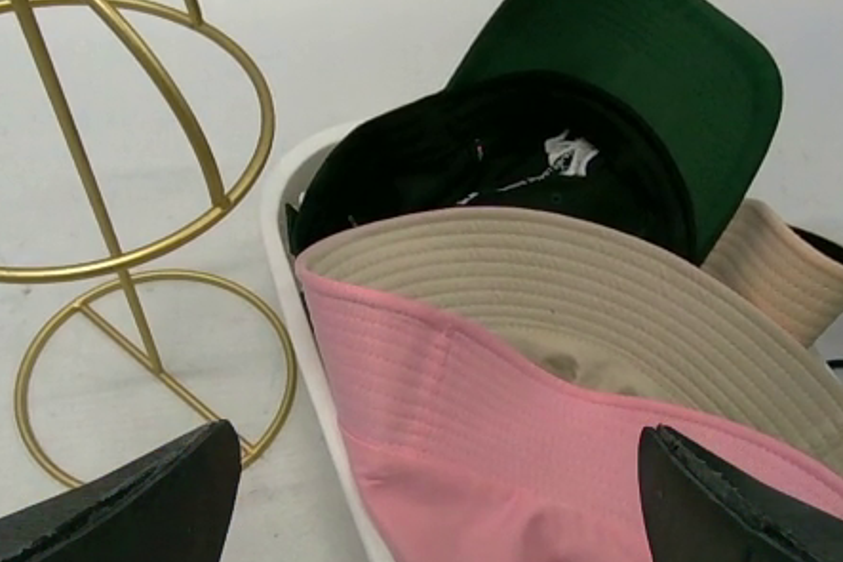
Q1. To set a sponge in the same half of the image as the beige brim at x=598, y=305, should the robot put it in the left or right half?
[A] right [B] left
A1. [A] right

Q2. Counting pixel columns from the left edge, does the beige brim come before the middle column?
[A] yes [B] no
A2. [B] no

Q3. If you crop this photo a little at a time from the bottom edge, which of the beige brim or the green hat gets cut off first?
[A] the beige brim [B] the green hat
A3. [A] the beige brim

